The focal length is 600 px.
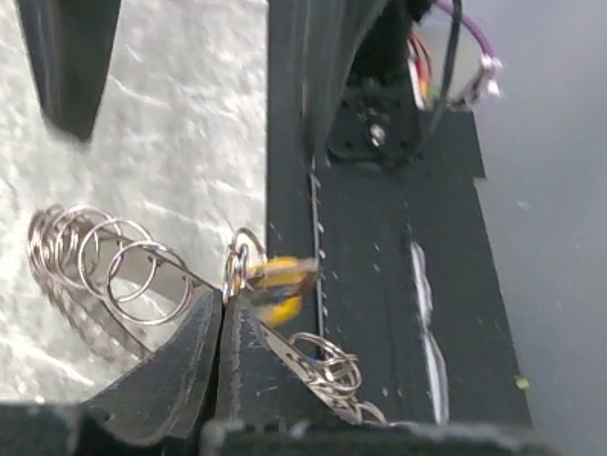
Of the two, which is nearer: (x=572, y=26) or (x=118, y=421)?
(x=118, y=421)

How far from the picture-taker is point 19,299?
37.6 cm

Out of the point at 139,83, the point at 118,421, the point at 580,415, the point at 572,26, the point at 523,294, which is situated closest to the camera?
the point at 118,421

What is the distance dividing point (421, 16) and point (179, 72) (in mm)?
198

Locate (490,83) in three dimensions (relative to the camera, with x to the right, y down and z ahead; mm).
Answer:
(148, -116, 494)

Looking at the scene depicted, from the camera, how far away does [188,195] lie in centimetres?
42.8

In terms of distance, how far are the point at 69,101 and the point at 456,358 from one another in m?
0.31

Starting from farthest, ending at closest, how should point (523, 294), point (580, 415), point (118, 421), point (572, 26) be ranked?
point (572, 26), point (523, 294), point (580, 415), point (118, 421)

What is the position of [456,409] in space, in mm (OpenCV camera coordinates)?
(88, 106, 354)

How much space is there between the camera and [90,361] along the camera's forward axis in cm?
35.8

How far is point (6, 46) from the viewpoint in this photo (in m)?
0.50

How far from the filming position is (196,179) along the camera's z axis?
1.426 ft

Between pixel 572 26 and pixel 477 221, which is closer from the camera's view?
pixel 477 221

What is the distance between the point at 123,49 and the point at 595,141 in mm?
385

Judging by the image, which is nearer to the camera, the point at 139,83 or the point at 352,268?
the point at 352,268

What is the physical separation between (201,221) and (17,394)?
0.16 meters

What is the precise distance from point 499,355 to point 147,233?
0.787 ft

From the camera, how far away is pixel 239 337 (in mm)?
111

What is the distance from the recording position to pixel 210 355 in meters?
0.10

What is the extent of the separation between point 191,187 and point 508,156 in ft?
0.77

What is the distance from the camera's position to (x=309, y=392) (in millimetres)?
86

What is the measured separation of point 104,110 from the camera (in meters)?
0.47

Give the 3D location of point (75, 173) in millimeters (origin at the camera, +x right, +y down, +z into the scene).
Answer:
(-169, -40, 432)
